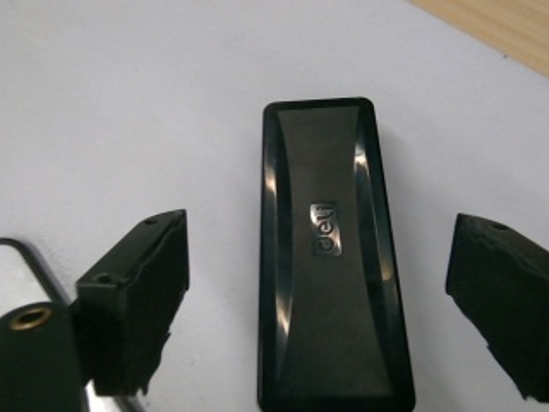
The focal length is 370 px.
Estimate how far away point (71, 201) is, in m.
0.186
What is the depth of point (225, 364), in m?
0.146
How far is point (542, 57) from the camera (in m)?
0.220
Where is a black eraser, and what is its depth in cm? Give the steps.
Position in the image: (330, 258)
Edges: (261, 254), (393, 254)
Span in the image = 393 - 261 = 132 px
True span: about 4.7 cm
Distance from the camera = focal length * true span / span in the image = 370 * 4.7 / 132 = 13.2 cm
